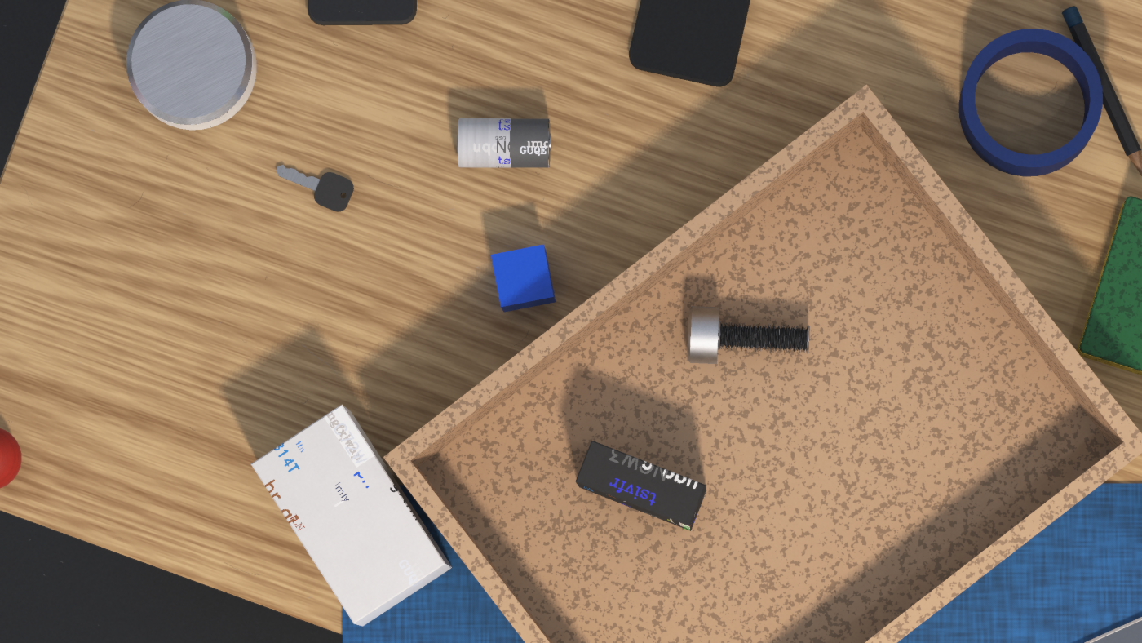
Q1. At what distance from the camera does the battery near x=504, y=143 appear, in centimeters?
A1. Approximately 292 cm.

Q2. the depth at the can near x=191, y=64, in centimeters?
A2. Looks like 293 cm.

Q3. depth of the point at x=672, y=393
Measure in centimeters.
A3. Maybe 293 cm.

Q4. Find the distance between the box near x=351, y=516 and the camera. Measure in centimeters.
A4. Looks like 286 cm.

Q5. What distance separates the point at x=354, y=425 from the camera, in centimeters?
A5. Maybe 287 cm.

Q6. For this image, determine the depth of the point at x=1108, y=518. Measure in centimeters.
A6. Depth: 291 cm.

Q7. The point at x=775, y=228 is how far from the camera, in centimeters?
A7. Maybe 293 cm.

